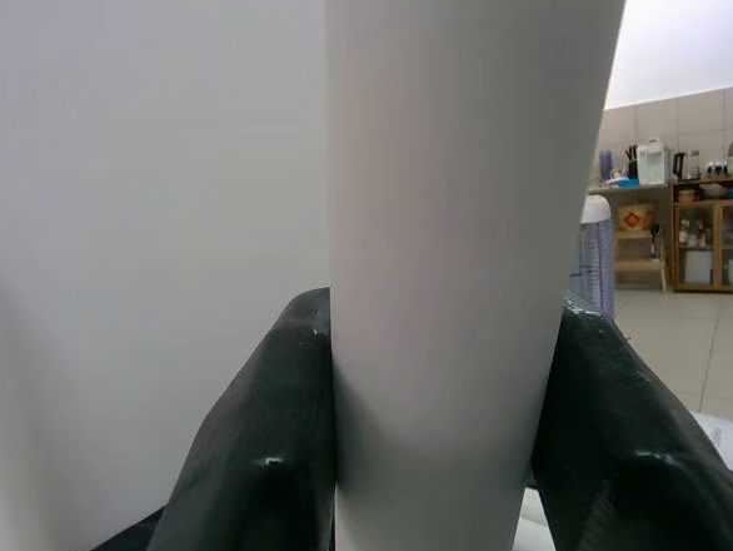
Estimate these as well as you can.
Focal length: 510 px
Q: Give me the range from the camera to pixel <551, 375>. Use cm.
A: It's 7.0 cm away.
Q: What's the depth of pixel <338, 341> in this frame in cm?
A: The camera is 6.7 cm from pixel <338, 341>.
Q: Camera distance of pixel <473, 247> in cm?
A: That's 5.5 cm.
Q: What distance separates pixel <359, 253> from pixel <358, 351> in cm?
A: Best guess: 1.2 cm.
